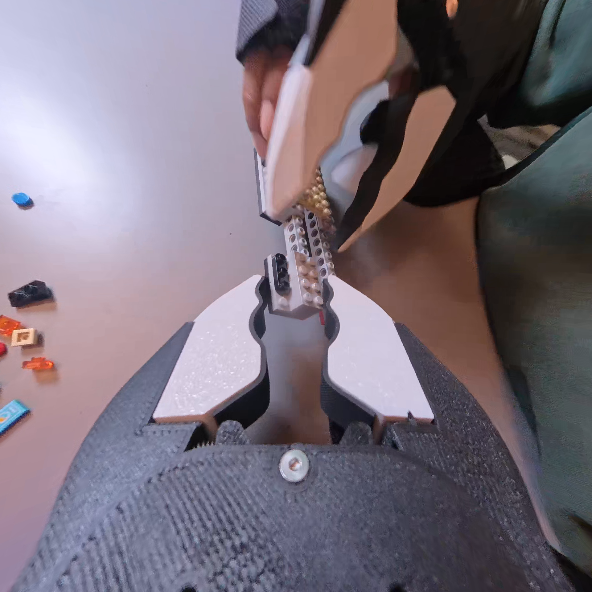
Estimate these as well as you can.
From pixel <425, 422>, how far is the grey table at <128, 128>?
Approx. 10.1 inches
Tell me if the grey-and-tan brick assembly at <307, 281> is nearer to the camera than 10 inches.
Yes
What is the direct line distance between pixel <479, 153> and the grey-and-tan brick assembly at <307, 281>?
Approx. 11.8 inches
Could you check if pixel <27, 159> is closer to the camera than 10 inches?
Yes
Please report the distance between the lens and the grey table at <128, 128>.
Approx. 7.4 inches
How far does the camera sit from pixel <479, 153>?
Approx. 11.1 inches
